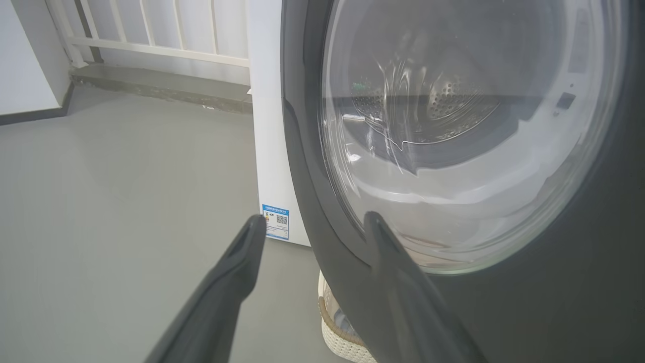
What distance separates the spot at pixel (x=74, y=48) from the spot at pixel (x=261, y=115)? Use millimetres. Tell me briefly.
1347 mm

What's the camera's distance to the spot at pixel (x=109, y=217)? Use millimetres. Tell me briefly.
Depth: 629 mm.

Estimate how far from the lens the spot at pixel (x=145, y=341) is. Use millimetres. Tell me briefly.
423 mm or so.

